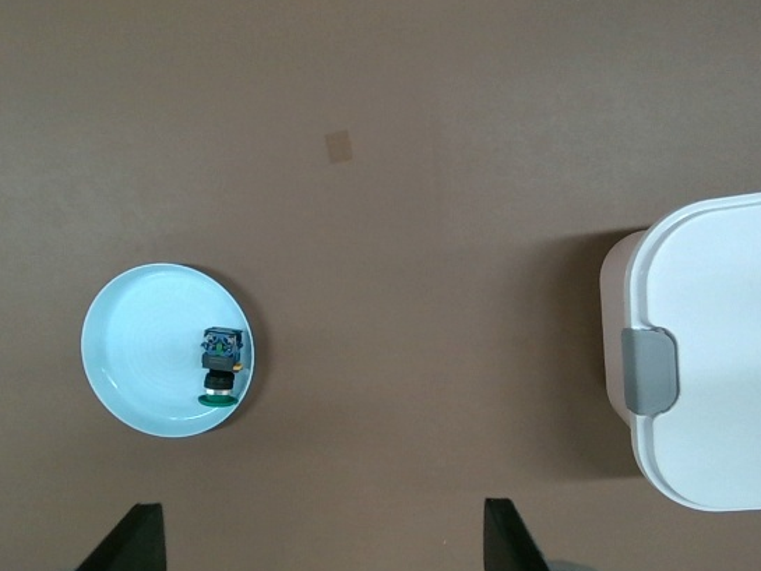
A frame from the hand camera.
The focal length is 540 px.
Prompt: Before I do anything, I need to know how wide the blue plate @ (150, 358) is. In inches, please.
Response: Roughly 7.2 in.

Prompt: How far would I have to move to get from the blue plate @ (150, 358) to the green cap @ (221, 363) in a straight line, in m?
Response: About 0.095 m apart.

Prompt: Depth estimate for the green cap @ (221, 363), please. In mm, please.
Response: Around 542 mm.

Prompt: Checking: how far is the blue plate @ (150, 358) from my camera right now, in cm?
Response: It's 58.1 cm away.

